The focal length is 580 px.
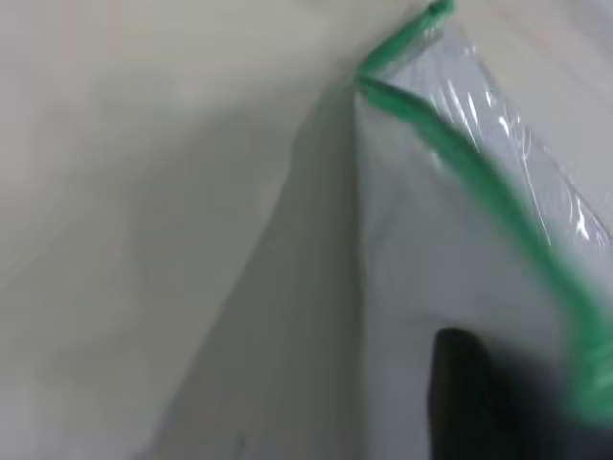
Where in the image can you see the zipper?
[478, 187]

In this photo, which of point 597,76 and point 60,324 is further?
point 597,76

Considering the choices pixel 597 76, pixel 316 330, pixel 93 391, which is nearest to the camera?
pixel 93 391

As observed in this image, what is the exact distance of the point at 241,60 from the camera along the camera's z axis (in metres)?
0.266

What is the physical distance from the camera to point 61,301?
0.615 feet

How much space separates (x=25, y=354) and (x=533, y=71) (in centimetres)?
35.0

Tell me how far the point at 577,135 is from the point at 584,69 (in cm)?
6.9

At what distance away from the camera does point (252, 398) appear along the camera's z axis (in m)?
0.208

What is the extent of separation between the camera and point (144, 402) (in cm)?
18.7

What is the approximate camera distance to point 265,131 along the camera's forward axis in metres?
0.259

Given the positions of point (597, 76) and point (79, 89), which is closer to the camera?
point (79, 89)

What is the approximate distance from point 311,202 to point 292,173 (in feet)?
0.050

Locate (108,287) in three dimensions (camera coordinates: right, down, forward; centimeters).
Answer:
(-6.8, 1.7, 19.7)

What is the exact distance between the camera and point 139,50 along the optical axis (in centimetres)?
23.9

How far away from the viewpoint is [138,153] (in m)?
0.222

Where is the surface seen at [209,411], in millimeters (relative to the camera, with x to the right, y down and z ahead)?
(-35, 59, 198)

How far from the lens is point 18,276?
18.4 cm
